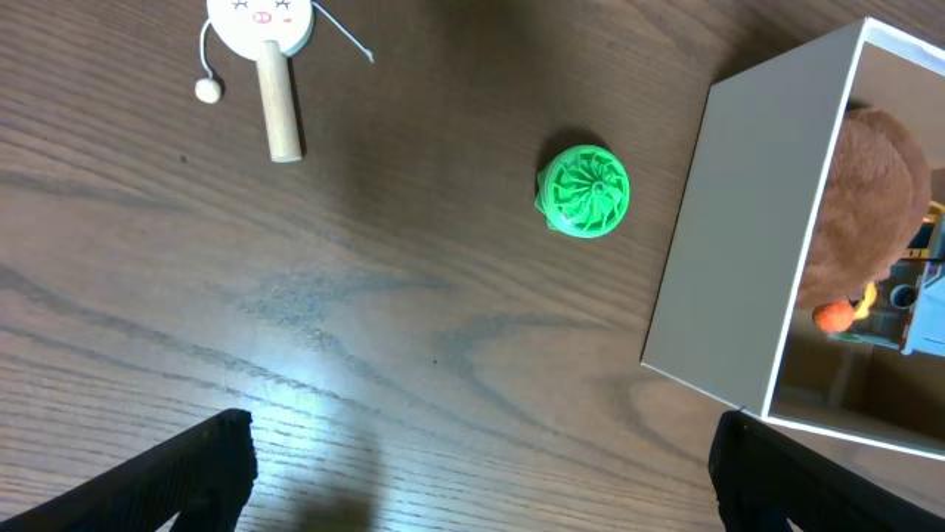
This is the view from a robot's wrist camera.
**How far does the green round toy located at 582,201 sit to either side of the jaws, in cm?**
5.8 cm to the right, more or less.

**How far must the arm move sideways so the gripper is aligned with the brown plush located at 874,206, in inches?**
Close to 7.9 in to the right.

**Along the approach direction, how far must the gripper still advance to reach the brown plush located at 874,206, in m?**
Something like 0.158 m.

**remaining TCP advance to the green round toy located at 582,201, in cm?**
18.3 cm.

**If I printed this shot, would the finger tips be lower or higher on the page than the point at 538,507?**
The finger tips are higher in the shot.

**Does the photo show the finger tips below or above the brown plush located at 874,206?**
The finger tips appear below the brown plush located at 874,206 in the photo.

